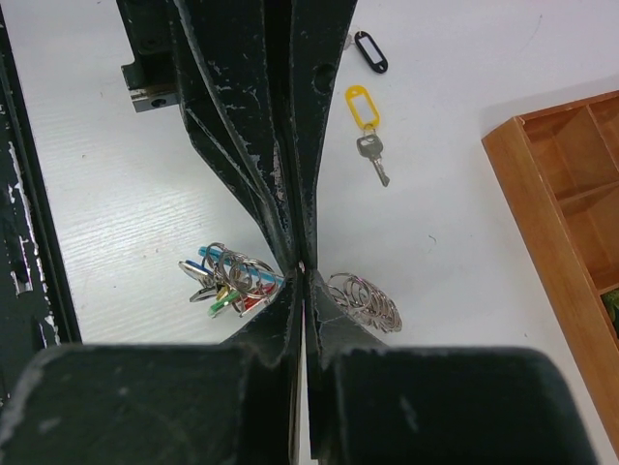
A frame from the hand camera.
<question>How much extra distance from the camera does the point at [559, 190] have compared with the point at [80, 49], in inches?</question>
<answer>2.4 inches.</answer>
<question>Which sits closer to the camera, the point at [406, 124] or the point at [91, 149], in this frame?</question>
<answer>The point at [91, 149].</answer>
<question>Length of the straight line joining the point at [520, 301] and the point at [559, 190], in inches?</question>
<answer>5.1 inches.</answer>
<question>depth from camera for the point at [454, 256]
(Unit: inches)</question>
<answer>14.0 inches.</answer>
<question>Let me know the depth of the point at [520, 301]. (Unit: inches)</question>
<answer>14.1 inches.</answer>
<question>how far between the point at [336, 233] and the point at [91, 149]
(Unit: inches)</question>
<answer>8.6 inches.</answer>
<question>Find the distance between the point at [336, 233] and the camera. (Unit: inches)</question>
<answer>13.3 inches.</answer>
